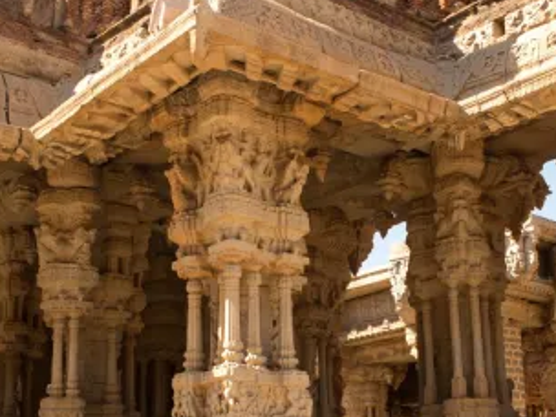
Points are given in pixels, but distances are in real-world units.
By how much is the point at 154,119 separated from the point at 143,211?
2.76m

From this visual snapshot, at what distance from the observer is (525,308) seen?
69.0ft

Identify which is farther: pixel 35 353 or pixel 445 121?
pixel 35 353

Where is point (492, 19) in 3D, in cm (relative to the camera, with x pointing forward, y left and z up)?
(1160, -241, 212)

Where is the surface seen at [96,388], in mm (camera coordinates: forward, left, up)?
(12156, 2127, -2104)

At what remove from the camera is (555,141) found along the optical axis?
11.8 m

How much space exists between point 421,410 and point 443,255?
1787 millimetres

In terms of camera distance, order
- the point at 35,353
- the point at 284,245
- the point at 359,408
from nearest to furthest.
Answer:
the point at 284,245
the point at 35,353
the point at 359,408

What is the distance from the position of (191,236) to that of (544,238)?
13.1 meters

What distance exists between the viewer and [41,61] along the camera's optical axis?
41.8 ft

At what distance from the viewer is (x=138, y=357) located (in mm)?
16317

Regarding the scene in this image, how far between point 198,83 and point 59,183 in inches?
116

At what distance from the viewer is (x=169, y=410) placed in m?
16.2

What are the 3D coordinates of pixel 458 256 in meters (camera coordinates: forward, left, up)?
(11.52, -2.00, -0.54)

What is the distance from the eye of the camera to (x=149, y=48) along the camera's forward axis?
8922 mm

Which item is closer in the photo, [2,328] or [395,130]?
[395,130]

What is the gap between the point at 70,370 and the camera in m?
11.4

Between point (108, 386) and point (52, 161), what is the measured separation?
2.73 m

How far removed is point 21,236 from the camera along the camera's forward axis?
13463mm

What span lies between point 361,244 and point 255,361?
22.6 feet

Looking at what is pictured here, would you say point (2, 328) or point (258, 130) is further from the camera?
point (2, 328)

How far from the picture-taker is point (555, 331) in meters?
21.3

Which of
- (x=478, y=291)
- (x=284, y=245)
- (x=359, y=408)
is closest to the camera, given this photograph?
(x=284, y=245)
